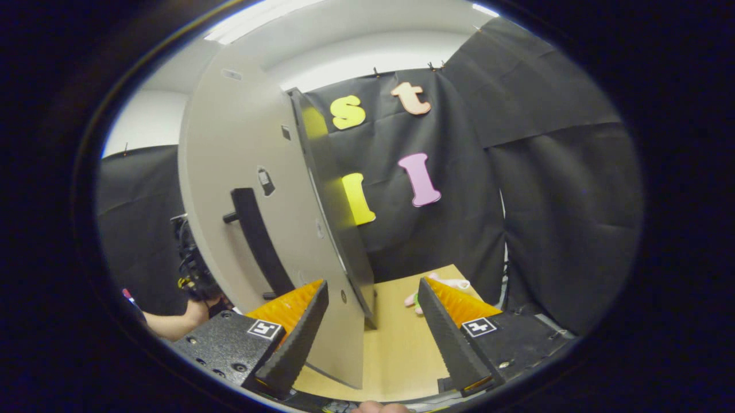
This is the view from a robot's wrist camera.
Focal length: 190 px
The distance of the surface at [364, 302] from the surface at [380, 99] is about 124.5 cm.
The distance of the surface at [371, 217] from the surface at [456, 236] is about 47.8 cm.
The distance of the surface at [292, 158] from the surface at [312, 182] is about 9.1 cm.
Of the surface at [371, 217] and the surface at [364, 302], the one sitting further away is the surface at [371, 217].
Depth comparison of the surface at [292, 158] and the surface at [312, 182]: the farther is the surface at [312, 182].
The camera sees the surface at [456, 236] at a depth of 90.8 cm.
